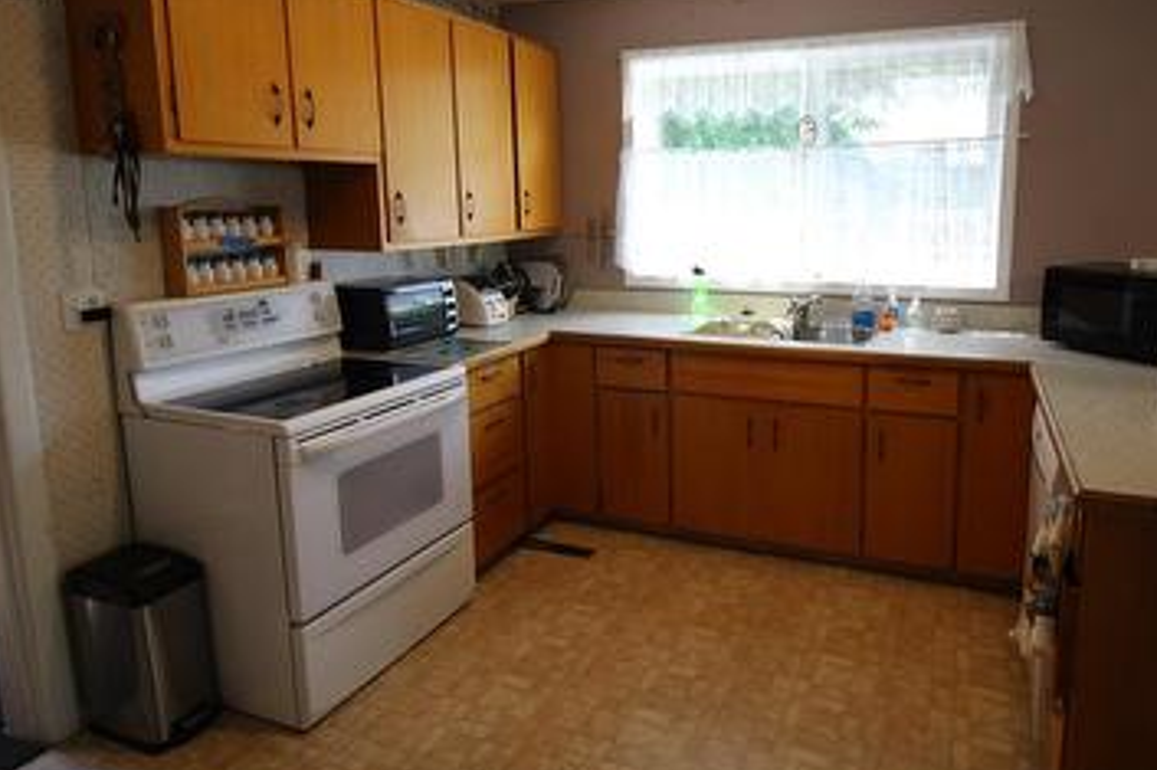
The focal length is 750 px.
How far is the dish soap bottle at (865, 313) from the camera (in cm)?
313.7
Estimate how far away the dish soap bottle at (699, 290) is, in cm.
359.2
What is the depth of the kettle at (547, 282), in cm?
372.7
